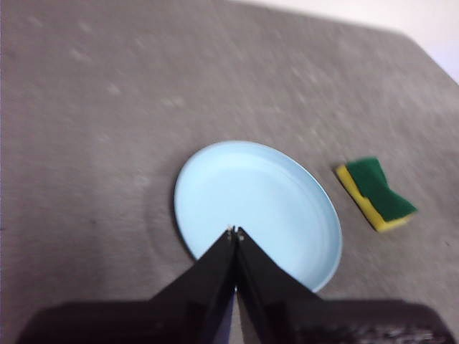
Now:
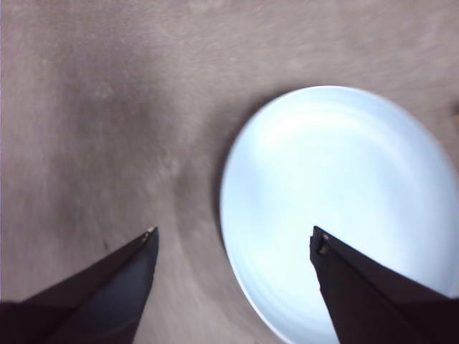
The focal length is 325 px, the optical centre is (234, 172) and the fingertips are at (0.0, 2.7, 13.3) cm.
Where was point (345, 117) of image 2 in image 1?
[259, 162]
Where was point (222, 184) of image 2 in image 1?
[176, 192]
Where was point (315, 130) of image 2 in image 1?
[240, 168]
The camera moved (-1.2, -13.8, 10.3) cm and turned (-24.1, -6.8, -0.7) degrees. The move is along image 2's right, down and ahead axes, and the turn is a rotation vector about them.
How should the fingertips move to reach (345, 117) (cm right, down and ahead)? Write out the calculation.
Match in image 1: (259, 162)
Lens distortion: small
Without the rotation = (259, 162) rotated by (24.1, 6.8, 0.7) degrees = (305, 13)
Parallax in y = 13 - 117 = -104 px
Pixels from centre = 13 - 172 = -159 px
Depth = (focal length × move down - pixels from centre × move ahead) / parallax = (325 × (-13.8) - (-159) × 10.3) / (-104) = (-4485 - (-1637.7)) / (-104) = -2847.3 / (-104) = 27.4 cm
Right of the camera = (x - centre x) × depth / focal length = (345 - 234) × 27.4 / 325 = 9.4 cm
Down from the camera = (y - centre y) × depth / focal length = (117 - 172) × 27.4 / 325 = -4.6 cm
Offset = (right, down, depth) - fingertips = (9.4, -4.6, 27.4) - (0.0, 2.7, 13.3) = (9.4, -7.3, 14.1) cm
Between the fingers? no
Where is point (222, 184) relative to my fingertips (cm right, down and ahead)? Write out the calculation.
Match in image 1: (176, 192)
Lens distortion: small
Without the rotation = (176, 192) rotated by (24.1, 6.8, 0.7) degrees = (214, 50)
Parallax in y = 50 - 184 = -134 px
Pixels from centre = 50 - 172 = -122 px
Depth = (focal length × move down - pixels from centre × move ahead) / parallax = (325 × (-13.8) - (-122) × 10.3) / (-134) = (-4485 - (-1256.6)) / (-134) = -3228.4 / (-134) = 24.1 cm
Right of the camera = (x - centre x) × depth / focal length = (222 - 234) × 24.1 / 325 = -0.9 cm
Down from the camera = (y - centre y) × depth / focal length = (184 - 172) × 24.1 / 325 = 0.9 cm
Offset = (right, down, depth) - fingertips = (-0.9, 0.9, 24.1) - (0.0, 2.7, 13.3) = (-0.9, -1.8, 10.8) cm
Between the fingers? no
